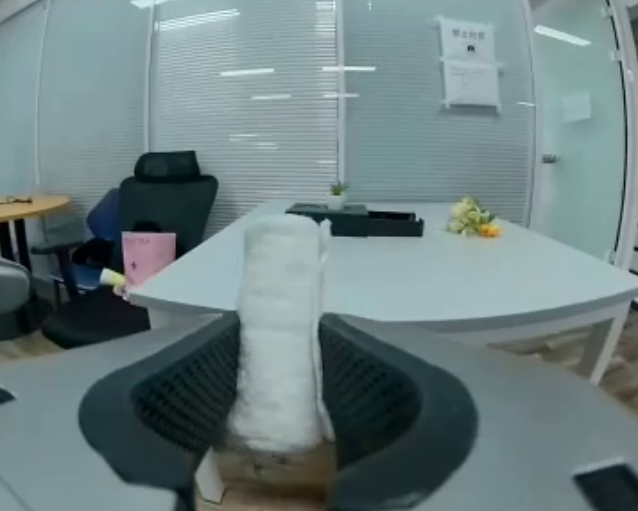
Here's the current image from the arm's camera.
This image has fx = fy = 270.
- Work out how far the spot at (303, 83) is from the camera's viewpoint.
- 1.198 m
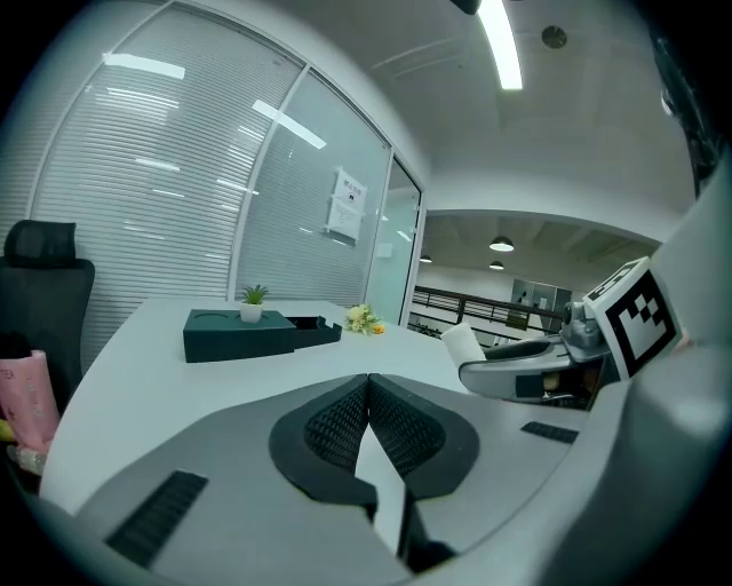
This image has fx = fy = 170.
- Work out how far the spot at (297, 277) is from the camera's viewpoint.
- 1.081 m
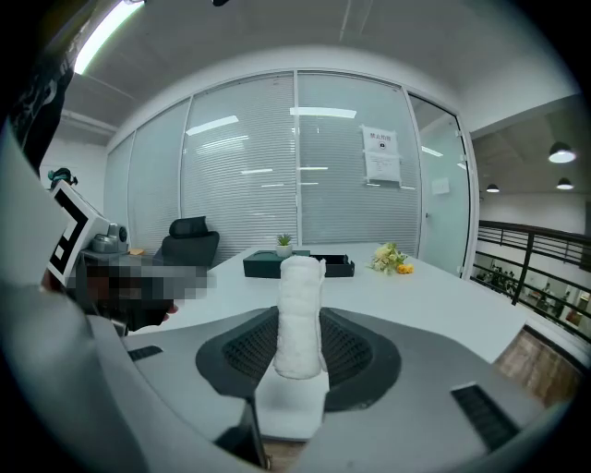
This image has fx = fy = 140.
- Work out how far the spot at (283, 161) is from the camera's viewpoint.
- 1.022 m
